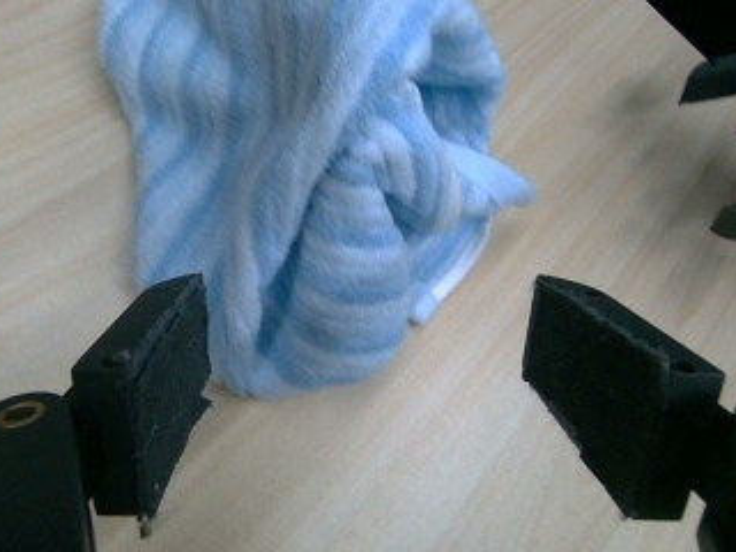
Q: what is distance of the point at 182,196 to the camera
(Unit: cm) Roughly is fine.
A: The range from the camera to the point at 182,196 is 17 cm.
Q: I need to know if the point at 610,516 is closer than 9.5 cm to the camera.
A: no
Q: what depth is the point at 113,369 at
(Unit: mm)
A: The range from the camera to the point at 113,369 is 65 mm.
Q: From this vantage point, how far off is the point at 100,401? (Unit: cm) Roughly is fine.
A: The estimated depth of the point at 100,401 from the camera is 6 cm.
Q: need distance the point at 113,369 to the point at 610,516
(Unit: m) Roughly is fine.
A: The distance of the point at 113,369 from the point at 610,516 is about 0.22 m.
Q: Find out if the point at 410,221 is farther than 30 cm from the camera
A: no
